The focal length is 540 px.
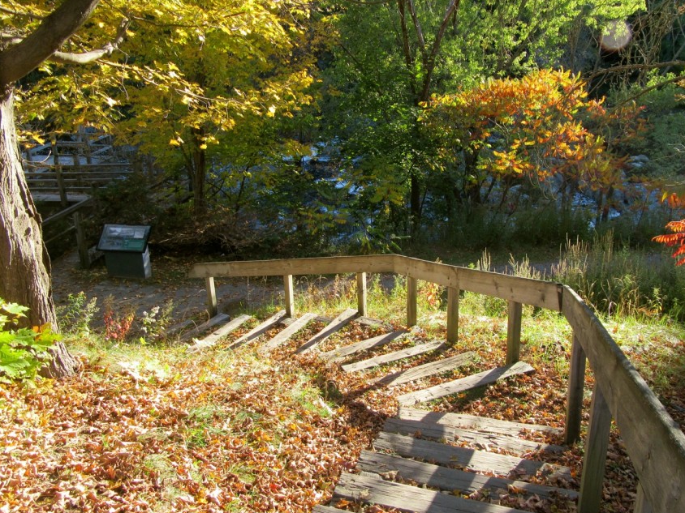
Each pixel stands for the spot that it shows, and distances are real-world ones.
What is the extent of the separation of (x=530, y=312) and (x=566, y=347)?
2301 mm

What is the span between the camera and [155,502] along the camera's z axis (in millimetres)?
2892

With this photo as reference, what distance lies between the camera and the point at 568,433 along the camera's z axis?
3569 mm

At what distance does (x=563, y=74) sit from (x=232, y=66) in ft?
21.5

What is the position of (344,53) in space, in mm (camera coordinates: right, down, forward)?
(62, -5417, 14165)

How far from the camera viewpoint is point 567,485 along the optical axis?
10.3 feet

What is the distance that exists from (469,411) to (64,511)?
290 cm

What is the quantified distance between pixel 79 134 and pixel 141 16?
46.2ft

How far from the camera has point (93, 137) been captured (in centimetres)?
1300

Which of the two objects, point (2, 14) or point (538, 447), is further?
point (2, 14)

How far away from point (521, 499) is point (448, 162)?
1269cm

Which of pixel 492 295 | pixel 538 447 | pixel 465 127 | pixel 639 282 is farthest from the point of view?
pixel 465 127

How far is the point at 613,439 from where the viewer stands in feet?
12.1

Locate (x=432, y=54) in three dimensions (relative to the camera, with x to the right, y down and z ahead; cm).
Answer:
(235, -524, 1367)

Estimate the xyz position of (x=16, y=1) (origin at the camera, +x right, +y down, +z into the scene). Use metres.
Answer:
(-4.07, -3.20, 6.78)

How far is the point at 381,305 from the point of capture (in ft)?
26.8

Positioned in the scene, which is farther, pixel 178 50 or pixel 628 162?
pixel 628 162

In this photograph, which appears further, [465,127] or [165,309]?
[465,127]

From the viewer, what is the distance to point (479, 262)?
9.58m

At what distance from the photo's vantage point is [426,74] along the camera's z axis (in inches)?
547

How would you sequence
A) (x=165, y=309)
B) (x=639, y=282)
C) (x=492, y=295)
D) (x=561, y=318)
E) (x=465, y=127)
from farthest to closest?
(x=465, y=127)
(x=165, y=309)
(x=639, y=282)
(x=561, y=318)
(x=492, y=295)

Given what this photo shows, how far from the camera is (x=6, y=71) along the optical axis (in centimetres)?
385

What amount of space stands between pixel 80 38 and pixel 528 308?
7.14m
